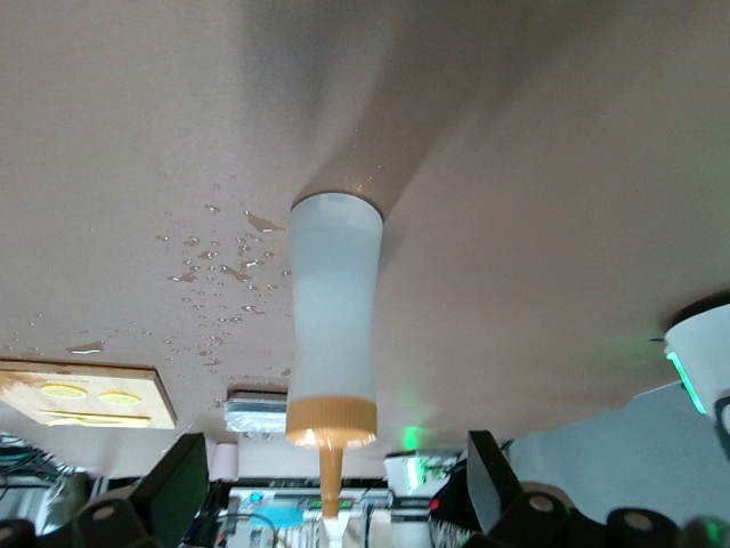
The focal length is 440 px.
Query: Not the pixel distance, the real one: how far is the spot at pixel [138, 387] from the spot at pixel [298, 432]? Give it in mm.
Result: 493 millimetres
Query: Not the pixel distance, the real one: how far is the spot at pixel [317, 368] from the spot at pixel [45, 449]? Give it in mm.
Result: 1265 millimetres
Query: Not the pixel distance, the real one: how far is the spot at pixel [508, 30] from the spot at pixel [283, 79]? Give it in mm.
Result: 114 millimetres
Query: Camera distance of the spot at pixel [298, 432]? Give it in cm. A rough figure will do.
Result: 25 centimetres
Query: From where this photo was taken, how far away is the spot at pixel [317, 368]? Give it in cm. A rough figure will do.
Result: 25 centimetres
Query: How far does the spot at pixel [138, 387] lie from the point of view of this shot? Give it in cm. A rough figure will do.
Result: 63 centimetres
